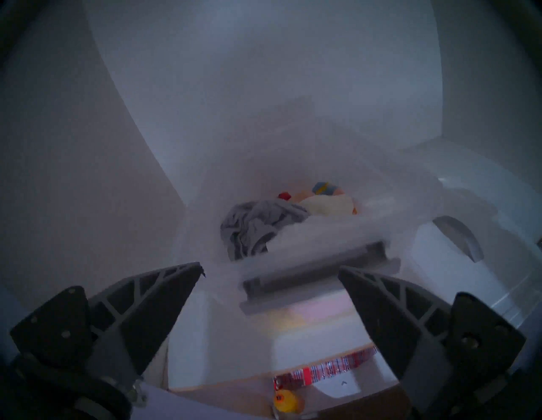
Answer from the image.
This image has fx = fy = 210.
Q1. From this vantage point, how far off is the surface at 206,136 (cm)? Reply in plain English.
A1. From the viewpoint of this photo, the surface at 206,136 is 56.8 centimeters away.

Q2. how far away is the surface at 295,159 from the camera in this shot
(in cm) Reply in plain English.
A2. The camera sees the surface at 295,159 at a depth of 64.8 centimeters.

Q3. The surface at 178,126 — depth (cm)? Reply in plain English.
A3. The depth of the surface at 178,126 is 54.3 centimeters.

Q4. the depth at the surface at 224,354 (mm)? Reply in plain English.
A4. The depth of the surface at 224,354 is 342 millimeters.

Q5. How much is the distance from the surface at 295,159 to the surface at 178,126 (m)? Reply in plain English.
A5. From the surface at 295,159 to the surface at 178,126 it is 0.358 meters.

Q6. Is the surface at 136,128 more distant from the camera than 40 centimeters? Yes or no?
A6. yes

